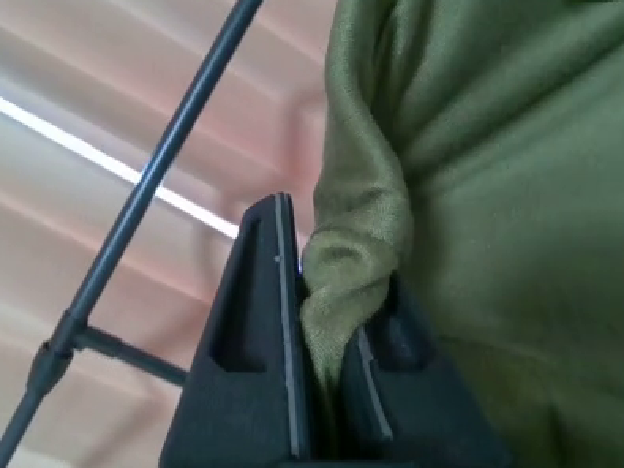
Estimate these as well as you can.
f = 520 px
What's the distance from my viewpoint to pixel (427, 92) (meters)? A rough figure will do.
0.15 meters
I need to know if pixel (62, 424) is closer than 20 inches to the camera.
No
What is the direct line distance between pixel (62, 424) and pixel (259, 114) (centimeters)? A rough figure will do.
49 centimeters
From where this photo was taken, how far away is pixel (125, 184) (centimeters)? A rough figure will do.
64 centimeters
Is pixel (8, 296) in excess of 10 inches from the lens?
Yes
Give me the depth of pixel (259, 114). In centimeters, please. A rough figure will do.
69 centimeters
